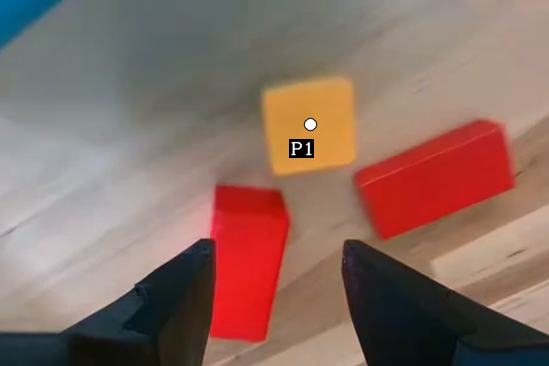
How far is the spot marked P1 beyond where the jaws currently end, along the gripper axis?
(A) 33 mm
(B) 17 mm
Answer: A
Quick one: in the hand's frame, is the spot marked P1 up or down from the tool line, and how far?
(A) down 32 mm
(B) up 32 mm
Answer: B
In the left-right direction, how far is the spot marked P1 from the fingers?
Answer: right 10 mm
